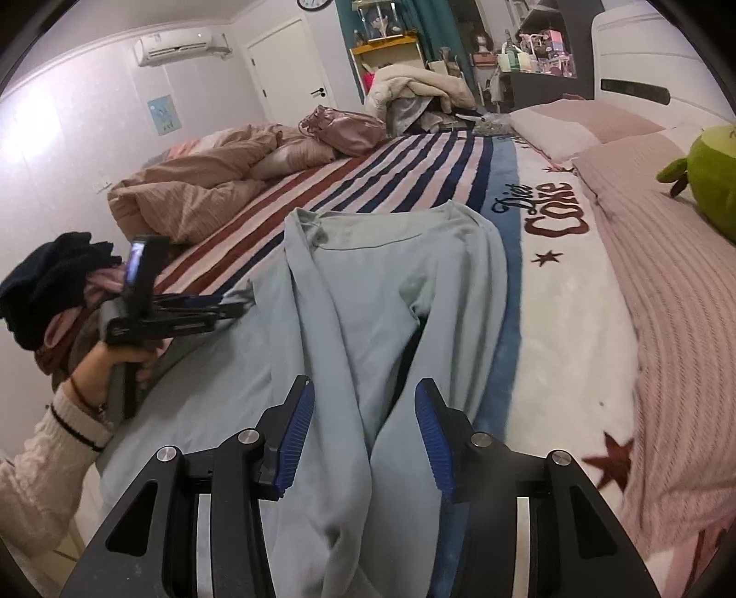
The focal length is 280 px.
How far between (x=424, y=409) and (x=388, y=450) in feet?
0.244

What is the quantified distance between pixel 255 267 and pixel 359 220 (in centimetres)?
20.1

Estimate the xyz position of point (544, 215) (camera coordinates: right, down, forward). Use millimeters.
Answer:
(284, -149, 350)

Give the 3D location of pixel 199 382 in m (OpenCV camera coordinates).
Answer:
(-0.180, 0.078, 0.273)

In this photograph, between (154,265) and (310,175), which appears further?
(310,175)

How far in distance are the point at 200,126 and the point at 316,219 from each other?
9.296 feet

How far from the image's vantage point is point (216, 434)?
0.219 m

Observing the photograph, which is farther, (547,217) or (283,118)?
(283,118)

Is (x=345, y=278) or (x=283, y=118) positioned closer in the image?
(x=345, y=278)

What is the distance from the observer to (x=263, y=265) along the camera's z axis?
0.459 meters

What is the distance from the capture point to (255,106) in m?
2.654

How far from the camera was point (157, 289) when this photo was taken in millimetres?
523

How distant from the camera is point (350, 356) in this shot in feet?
0.795

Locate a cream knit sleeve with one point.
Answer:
[42,465]

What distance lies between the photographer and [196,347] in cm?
31.8

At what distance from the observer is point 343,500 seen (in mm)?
140

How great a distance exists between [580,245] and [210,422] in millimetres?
472

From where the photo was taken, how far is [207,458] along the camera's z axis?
0.069 meters
